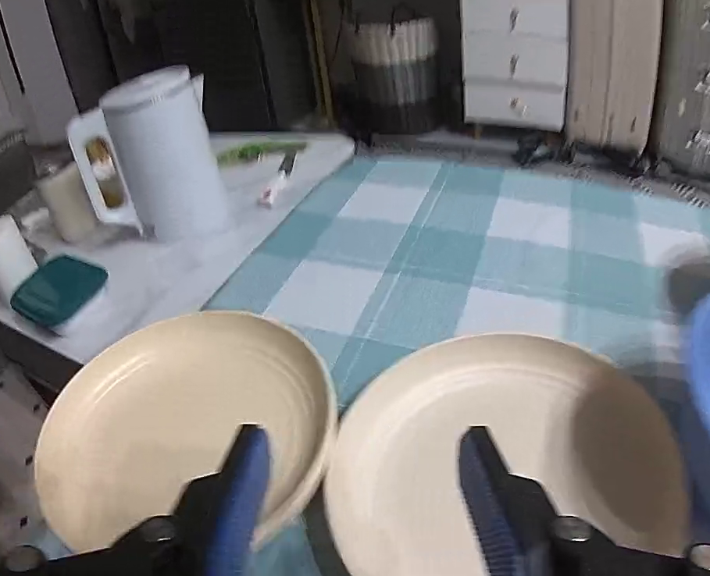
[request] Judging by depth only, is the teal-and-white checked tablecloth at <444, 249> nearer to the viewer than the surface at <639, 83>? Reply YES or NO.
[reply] YES
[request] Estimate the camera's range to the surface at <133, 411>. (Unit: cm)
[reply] about 29.7 centimetres
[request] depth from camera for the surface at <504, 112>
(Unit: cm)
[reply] about 148.9 centimetres
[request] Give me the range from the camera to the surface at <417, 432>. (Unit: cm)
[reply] about 26.6 centimetres
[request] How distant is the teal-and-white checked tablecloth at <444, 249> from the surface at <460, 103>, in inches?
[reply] about 55.1 inches
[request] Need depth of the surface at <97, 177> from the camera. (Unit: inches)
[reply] about 24.8 inches
